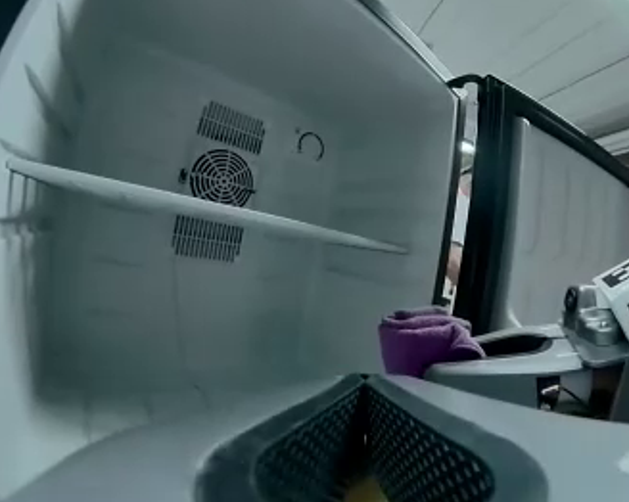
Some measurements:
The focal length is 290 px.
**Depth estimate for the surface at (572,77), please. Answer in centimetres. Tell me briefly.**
Measured from the camera, the surface at (572,77) is 167.7 cm away.

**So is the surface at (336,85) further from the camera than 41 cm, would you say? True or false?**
false

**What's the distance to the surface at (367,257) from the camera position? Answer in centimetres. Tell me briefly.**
The surface at (367,257) lies at roughly 38.1 cm from the camera.

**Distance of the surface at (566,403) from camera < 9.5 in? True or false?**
true

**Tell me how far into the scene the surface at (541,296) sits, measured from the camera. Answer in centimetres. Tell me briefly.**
From the viewpoint of this photo, the surface at (541,296) is 29.5 cm away.

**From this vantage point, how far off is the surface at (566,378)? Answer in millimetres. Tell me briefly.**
The z-distance from the camera to the surface at (566,378) is 119 mm.

